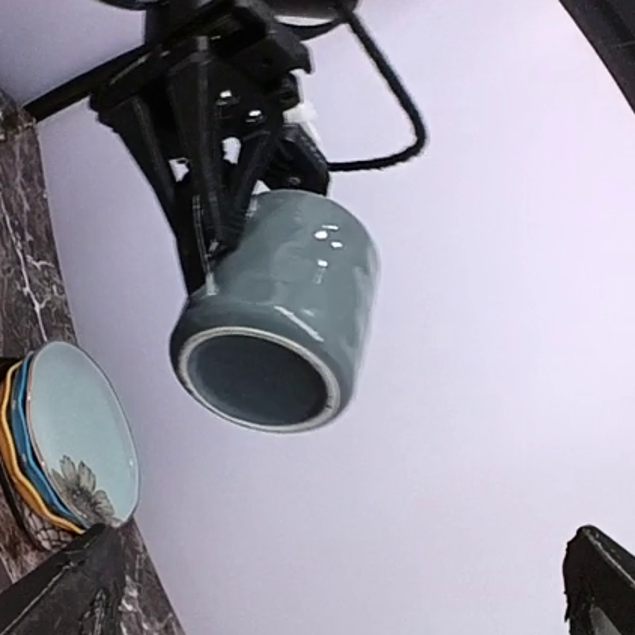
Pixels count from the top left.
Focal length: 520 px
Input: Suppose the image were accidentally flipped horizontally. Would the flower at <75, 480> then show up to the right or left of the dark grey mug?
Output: Right.
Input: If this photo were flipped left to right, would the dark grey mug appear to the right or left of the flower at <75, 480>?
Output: Left.
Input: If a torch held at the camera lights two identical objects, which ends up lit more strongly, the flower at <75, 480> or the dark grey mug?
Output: The dark grey mug.
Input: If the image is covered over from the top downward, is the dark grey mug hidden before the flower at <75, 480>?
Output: Yes.
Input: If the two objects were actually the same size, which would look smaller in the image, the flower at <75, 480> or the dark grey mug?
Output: The flower.
